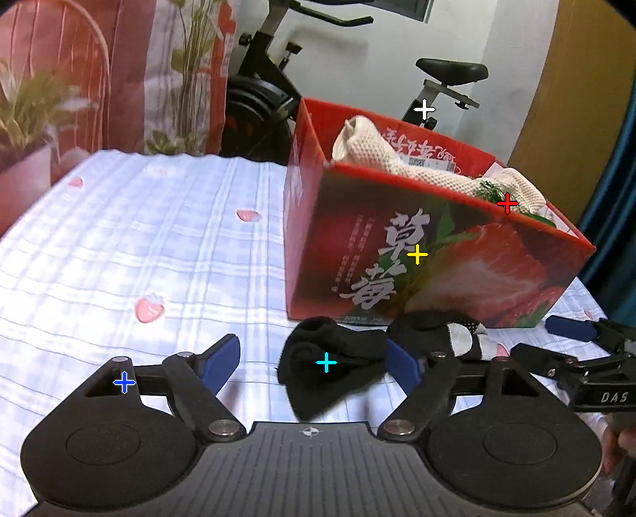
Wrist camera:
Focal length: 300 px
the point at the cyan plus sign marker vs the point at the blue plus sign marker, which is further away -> point at the cyan plus sign marker
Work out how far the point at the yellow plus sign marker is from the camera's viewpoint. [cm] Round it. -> 19
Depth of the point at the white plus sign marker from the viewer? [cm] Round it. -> 82
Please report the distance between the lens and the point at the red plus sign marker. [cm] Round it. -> 27
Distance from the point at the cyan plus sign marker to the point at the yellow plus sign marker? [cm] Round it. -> 9
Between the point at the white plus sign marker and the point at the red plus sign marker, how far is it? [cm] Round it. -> 73
